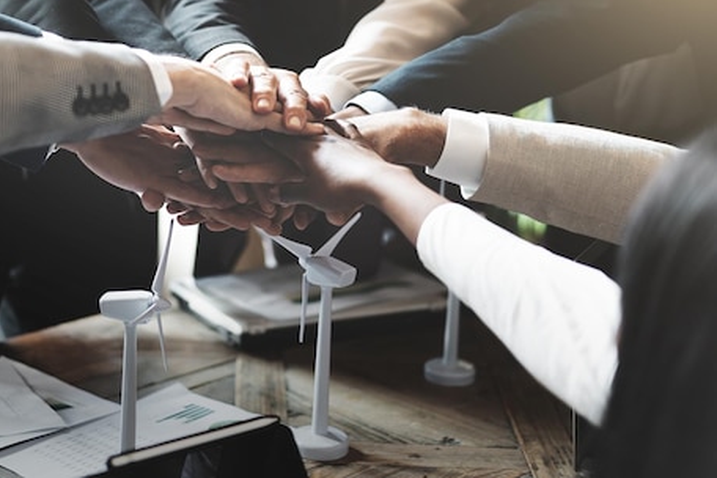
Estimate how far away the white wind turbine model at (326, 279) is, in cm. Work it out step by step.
Endpoints: (340, 227), (329, 461)
Actual size ≈ 27.1 cm
Size in pixels = √((340 - 329)² + (461 - 227)²) = 234 px
Focal length ≈ 1040 px
Depth = focal length · actual size / size in pixels = 1040 · 27.1 / 234 = 120.4 cm
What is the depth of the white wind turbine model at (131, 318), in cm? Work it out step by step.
Endpoints: (172, 217), (121, 451)
Actual size ≈ 24.9 cm
Size in pixels = √((172 - 121)² + (451 - 217)²) = 239 px
Depth = focal length · actual size / size in pixels = 1040 · 24.9 / 239 = 108.4 cm
